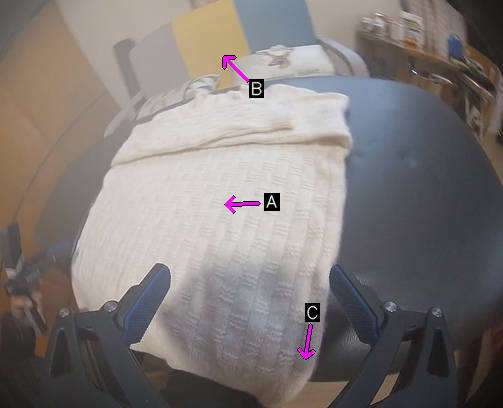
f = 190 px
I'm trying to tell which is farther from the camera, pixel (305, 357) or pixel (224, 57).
pixel (224, 57)
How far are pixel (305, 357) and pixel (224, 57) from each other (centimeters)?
119.6
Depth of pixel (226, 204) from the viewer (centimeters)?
25.0
